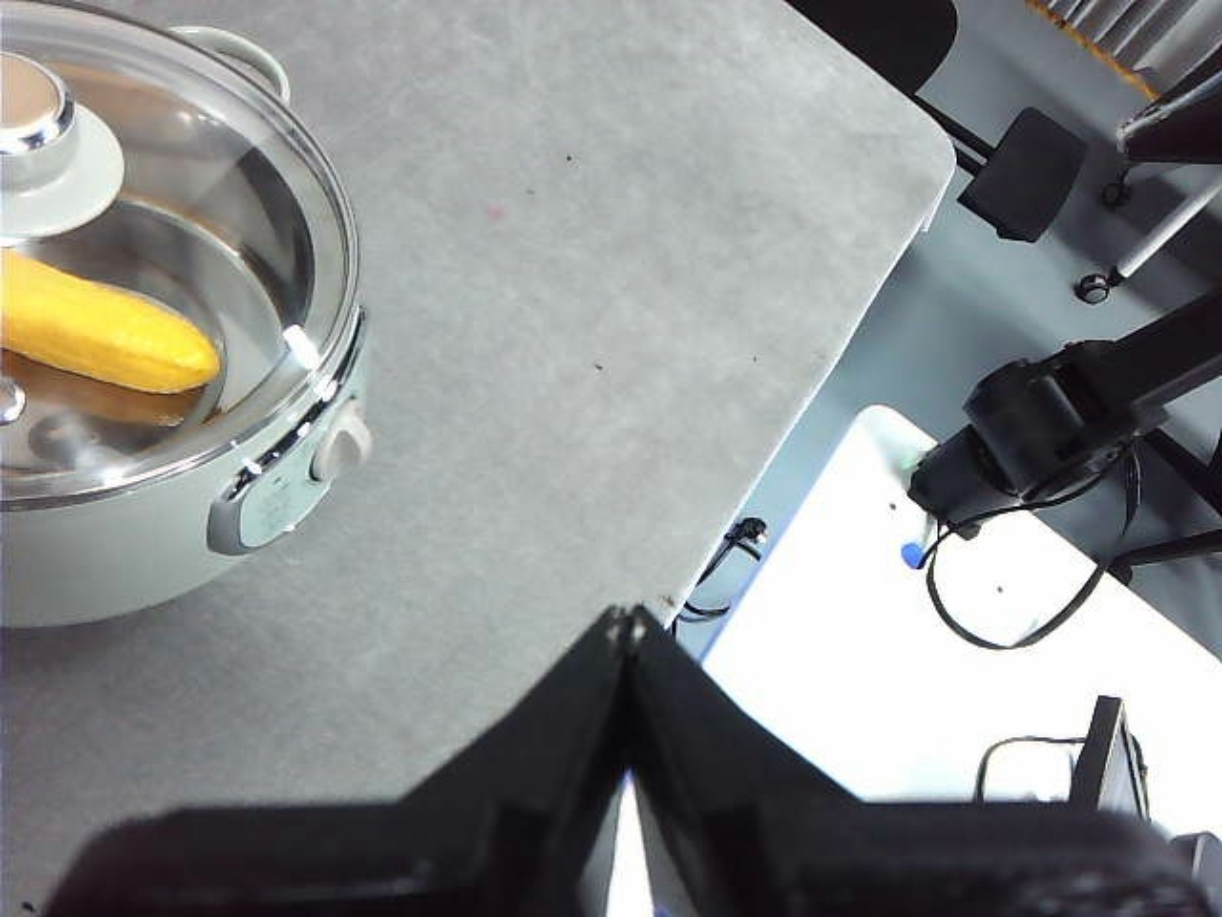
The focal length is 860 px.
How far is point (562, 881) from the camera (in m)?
0.080
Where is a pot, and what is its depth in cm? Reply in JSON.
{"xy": [172, 516], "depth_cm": 32.4}
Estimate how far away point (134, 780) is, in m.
0.374
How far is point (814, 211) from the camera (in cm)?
73.3
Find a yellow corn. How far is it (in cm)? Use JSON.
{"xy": [105, 331], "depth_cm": 34.5}
